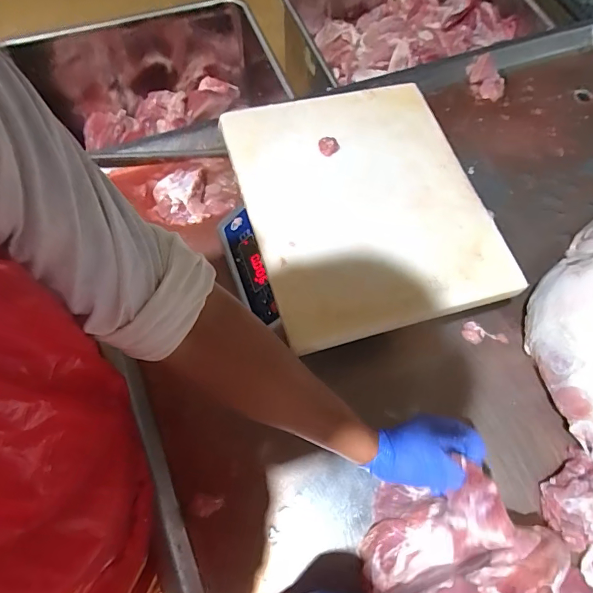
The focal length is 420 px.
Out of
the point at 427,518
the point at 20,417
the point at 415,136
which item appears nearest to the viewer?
the point at 20,417

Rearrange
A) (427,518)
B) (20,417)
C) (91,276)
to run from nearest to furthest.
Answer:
1. (20,417)
2. (91,276)
3. (427,518)

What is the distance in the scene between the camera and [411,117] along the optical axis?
63.6 cm

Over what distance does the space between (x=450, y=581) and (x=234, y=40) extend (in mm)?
1481

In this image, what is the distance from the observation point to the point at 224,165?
772mm

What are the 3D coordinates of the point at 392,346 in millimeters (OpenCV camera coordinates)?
(154, 83, 648)

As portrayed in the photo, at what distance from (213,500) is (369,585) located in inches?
8.39

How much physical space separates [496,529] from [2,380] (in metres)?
0.469

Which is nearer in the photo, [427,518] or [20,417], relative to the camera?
[20,417]

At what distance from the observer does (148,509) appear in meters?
0.450

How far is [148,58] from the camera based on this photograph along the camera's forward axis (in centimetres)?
138.9

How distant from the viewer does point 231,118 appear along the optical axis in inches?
24.18

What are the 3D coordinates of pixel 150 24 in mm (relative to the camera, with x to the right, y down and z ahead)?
(-425, -791, 1369)

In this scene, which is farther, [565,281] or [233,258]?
[233,258]

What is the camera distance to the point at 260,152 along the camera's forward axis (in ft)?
1.928

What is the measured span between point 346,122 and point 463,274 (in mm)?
281

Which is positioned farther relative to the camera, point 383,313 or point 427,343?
point 427,343

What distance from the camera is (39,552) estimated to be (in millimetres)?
242

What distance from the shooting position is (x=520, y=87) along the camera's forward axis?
900 millimetres

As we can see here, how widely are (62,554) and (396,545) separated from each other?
36.3 centimetres

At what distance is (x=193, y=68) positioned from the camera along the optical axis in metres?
1.393

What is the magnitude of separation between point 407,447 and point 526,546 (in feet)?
0.565

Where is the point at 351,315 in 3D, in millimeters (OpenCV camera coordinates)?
(65, 25, 476)
